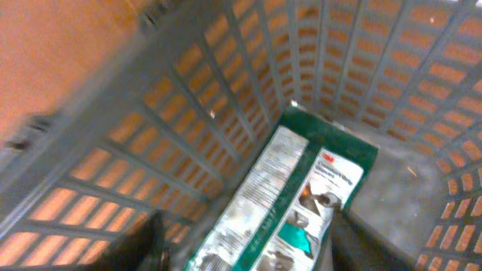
To grasp the package, the jaws have to slide right.
Along the tool axis, the package sits beyond the tool tip by 19.9 centimeters.
